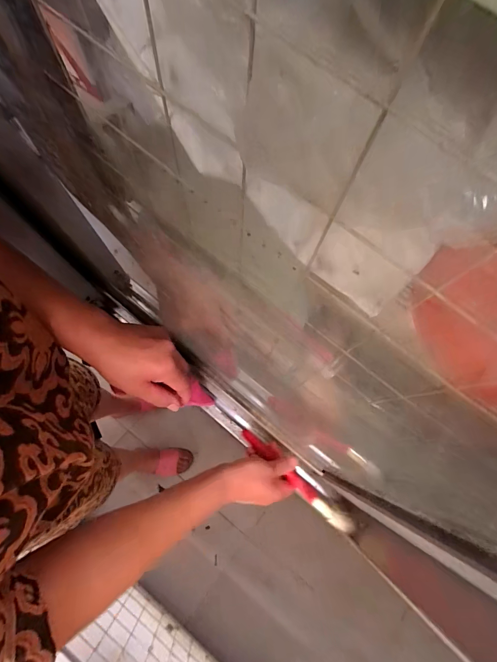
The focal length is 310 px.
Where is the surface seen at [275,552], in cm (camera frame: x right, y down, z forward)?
(9.4, 77.6, 106.6)

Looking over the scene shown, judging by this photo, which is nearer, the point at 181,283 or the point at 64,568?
the point at 64,568

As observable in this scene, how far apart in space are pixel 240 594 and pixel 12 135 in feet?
4.371

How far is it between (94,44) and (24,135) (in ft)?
0.576

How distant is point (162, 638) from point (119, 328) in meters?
0.992

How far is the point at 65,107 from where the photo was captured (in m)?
0.280

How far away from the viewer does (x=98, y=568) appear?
11.51 inches

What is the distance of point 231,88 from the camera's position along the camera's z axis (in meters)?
0.164

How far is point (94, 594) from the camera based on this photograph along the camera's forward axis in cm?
28.1

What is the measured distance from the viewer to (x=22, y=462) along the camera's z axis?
224 millimetres

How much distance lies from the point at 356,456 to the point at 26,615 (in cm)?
37.7

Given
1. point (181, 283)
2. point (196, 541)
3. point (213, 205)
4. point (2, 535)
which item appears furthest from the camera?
point (196, 541)

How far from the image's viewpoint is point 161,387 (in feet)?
1.197

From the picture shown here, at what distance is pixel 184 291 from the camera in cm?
49.0

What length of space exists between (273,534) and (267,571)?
0.113 meters

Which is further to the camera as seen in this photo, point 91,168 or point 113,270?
point 113,270

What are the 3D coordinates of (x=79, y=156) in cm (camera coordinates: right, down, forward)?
(-17.4, -18.0, 32.9)

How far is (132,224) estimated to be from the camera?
0.411 meters

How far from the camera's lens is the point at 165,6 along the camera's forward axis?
163 millimetres

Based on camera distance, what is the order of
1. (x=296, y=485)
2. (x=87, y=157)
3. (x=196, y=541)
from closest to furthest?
(x=87, y=157) → (x=296, y=485) → (x=196, y=541)

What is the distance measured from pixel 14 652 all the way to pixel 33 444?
141mm

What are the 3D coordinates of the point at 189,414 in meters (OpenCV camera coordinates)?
(-0.234, 0.336, 1.232)
